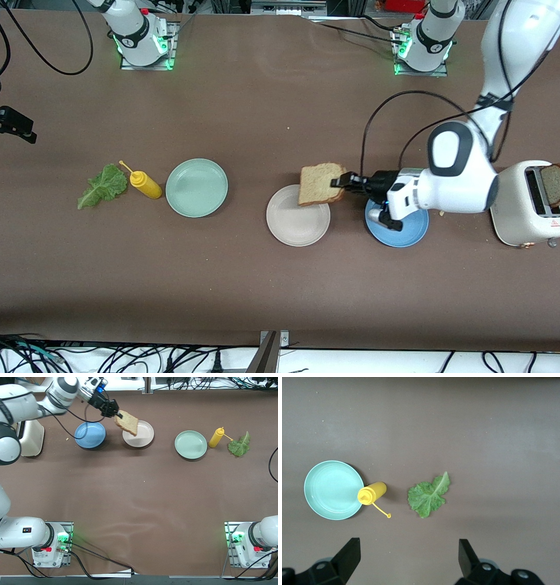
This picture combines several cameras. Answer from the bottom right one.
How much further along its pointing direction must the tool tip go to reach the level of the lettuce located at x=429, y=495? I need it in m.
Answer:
0.387 meters
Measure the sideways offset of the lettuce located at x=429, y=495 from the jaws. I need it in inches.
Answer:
1.5 inches right
